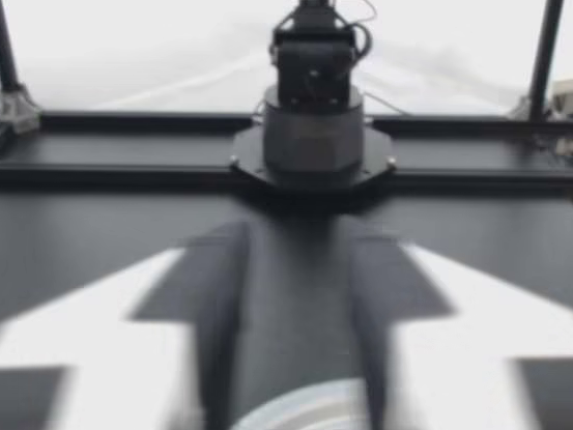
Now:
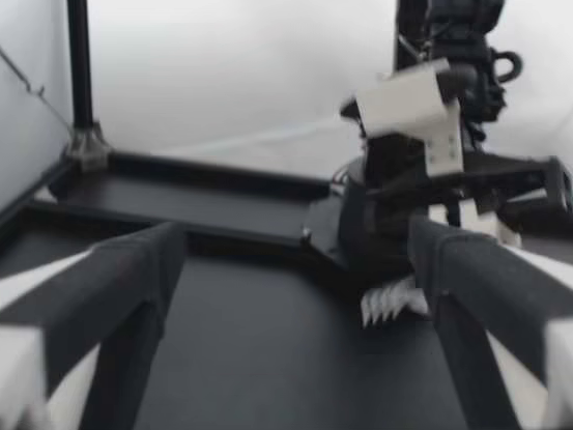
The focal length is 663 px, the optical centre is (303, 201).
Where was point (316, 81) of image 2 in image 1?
[228, 24]
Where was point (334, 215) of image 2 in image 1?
[257, 140]
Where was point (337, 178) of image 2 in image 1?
[258, 111]
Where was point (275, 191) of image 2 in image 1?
[202, 128]
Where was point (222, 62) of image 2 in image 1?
[136, 15]
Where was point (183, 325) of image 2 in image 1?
[134, 248]
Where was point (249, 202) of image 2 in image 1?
[179, 141]
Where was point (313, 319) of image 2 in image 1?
[249, 229]
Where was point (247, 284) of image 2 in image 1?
[186, 208]
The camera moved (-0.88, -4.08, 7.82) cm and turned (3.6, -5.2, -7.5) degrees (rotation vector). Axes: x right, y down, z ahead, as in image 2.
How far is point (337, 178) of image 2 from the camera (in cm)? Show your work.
In image 1: (258, 111)
Lens distortion: small
Corrected for the turn = (258, 111) rotated by (-3.6, 5.2, 7.5) degrees = (328, 152)
Disparity in y = 152 - 178 = -26 px
Pixels from centre = 152 - 201 = -49 px
Depth = (focal length × move down - pixels from centre × move ahead) / disparity = (663 × (-4.08) - (-49) × 7.82) / (-26) = (-2705.04 - (-383.18)) / (-26) = -2321.86 / (-26) = 89.3 cm
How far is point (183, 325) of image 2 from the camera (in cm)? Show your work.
In image 1: (134, 248)
Lens distortion: small
Corrected for the turn = (134, 248) rotated by (-3.6, 5.2, 7.5) degrees = (189, 270)
Disparity in y = 270 - 325 = -55 px
Pixels from centre = 270 - 201 = 69 px
Depth = (focal length × move down - pixels from centre × move ahead) / disparity = (663 × (-4.08) - 69 × 7.82) / (-55) = (-2705.04 - 539.58) / (-55) = -3244.62 / (-55) = 59.0 cm
